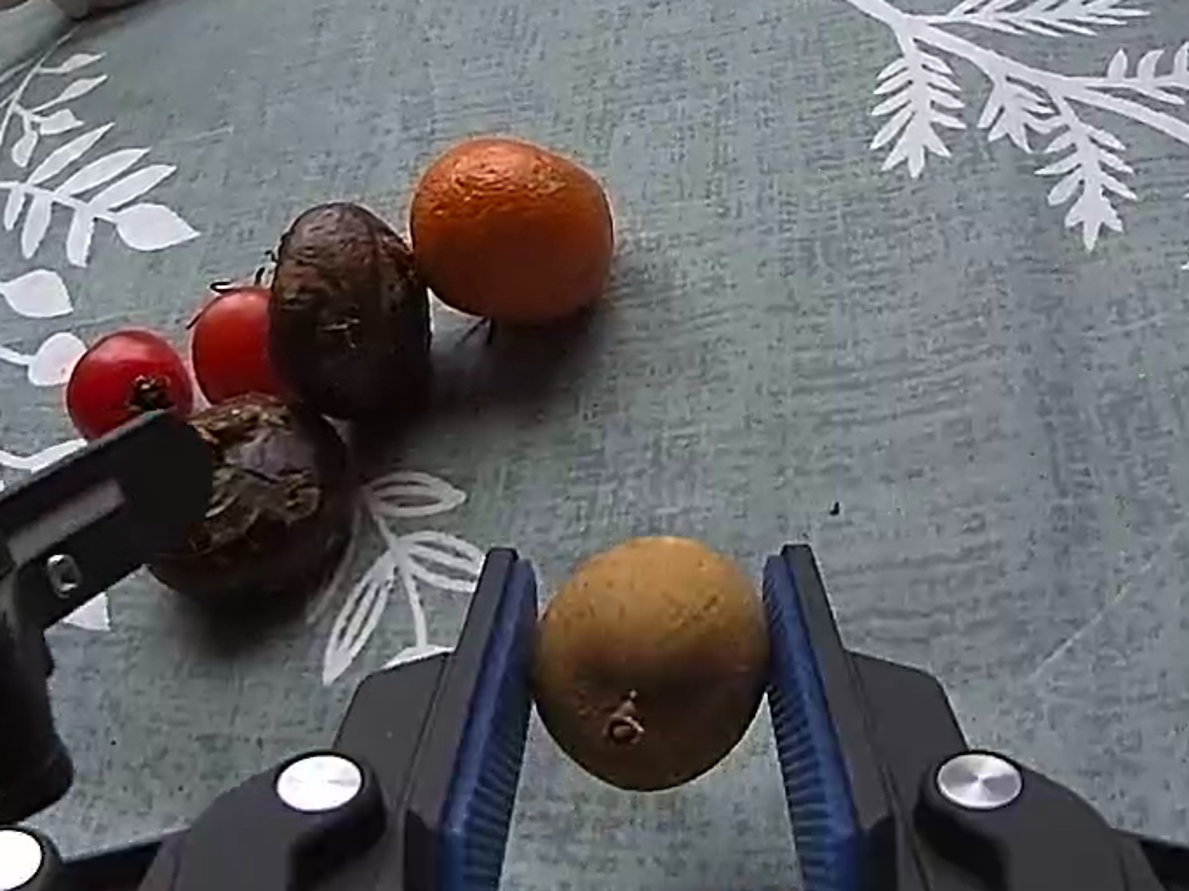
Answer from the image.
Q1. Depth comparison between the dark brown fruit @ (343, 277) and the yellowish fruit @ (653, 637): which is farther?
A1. dark brown fruit

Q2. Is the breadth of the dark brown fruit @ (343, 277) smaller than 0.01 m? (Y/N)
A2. N

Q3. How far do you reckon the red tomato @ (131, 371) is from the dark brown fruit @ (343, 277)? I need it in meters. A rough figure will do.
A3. 0.06

